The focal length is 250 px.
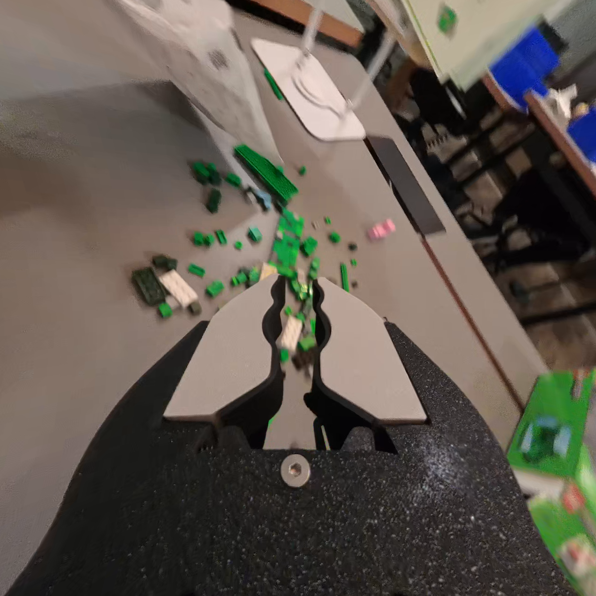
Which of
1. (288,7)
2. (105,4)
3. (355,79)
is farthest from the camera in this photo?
(355,79)

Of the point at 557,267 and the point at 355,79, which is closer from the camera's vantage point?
the point at 355,79

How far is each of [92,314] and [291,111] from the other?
432mm

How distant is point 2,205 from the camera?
19.8cm

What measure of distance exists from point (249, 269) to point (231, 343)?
0.20m

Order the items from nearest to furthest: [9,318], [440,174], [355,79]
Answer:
[9,318], [355,79], [440,174]

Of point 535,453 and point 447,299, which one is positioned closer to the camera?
point 535,453

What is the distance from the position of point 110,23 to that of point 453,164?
2.07 meters

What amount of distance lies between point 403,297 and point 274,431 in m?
0.27

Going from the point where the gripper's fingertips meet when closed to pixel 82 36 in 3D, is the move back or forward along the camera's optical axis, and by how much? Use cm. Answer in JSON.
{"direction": "forward", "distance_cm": 14.4}

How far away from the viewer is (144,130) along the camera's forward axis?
282mm

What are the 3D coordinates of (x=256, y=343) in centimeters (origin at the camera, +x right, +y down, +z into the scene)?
(-1.4, 1.5, 8.4)

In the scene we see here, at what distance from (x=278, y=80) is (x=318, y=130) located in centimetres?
11.0

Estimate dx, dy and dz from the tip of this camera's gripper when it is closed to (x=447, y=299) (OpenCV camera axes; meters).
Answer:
(0.261, 0.012, 0.295)

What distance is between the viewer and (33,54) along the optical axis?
25.3 cm

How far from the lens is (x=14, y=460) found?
15.5 cm

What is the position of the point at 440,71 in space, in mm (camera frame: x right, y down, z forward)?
(183, -291, 321)

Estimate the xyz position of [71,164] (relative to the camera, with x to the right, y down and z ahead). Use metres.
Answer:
(-0.211, -0.125, 0.233)

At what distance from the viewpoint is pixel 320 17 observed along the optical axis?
0.54 metres

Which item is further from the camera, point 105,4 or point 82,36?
point 105,4

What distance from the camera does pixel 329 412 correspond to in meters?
0.07

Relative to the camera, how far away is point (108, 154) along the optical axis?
9.95 inches

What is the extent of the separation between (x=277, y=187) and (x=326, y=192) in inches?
3.84

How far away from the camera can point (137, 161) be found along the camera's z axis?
0.867ft

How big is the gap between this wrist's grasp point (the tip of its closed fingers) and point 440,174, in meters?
2.18

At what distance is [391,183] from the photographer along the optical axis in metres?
0.51

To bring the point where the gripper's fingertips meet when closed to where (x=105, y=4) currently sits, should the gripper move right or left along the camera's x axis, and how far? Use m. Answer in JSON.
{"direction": "left", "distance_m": 0.247}
